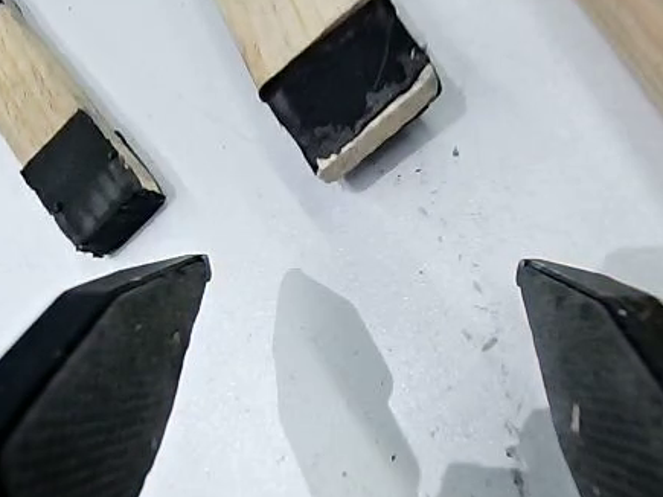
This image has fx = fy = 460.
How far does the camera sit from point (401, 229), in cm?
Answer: 12.3
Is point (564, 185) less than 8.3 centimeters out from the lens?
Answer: no
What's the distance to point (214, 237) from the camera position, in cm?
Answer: 13.9
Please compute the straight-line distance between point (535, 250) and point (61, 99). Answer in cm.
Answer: 14.8
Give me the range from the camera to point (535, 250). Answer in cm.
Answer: 11.1
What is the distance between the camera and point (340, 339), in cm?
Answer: 12.2
